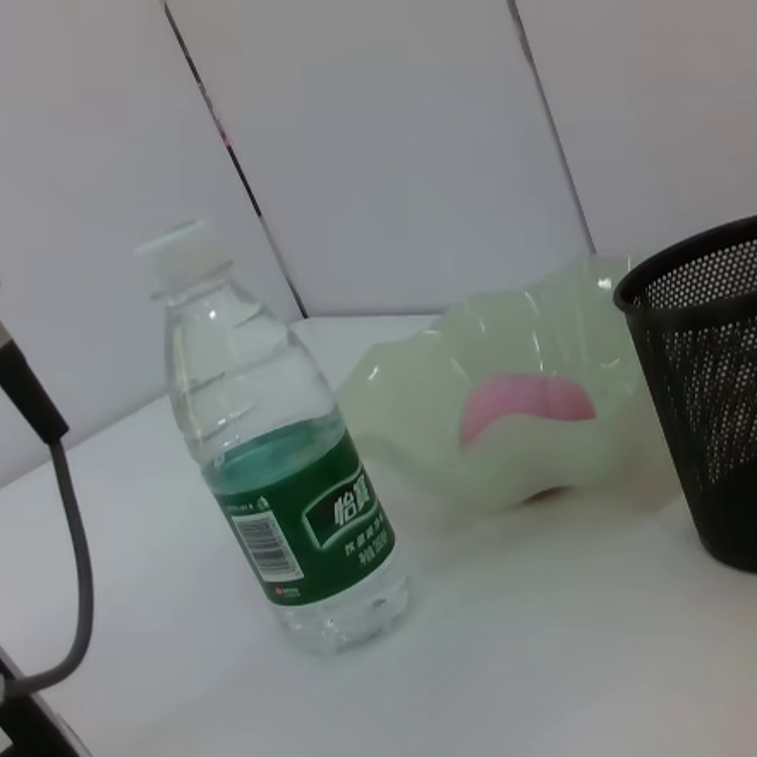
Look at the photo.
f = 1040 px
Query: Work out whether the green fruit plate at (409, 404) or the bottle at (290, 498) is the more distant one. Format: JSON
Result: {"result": "green fruit plate"}
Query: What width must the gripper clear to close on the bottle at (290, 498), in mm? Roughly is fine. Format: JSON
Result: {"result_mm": 59}
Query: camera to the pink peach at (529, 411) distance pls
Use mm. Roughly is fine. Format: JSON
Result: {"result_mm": 460}
